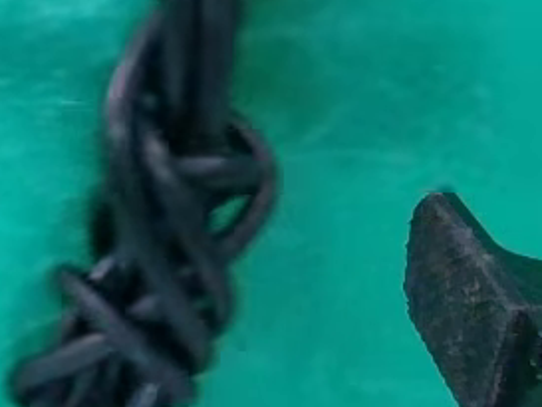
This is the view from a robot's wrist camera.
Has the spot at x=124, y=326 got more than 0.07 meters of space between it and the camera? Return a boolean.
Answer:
true
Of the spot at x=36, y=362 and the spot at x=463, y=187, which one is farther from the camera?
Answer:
The spot at x=463, y=187 is further.
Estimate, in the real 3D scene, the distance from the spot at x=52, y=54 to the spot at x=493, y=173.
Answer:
It's about 0.106 meters.
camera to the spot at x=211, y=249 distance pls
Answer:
It's about 0.179 meters away.
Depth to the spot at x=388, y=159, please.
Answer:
Its depth is about 0.211 meters.
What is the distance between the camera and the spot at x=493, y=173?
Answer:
It's roughly 0.217 meters from the lens.
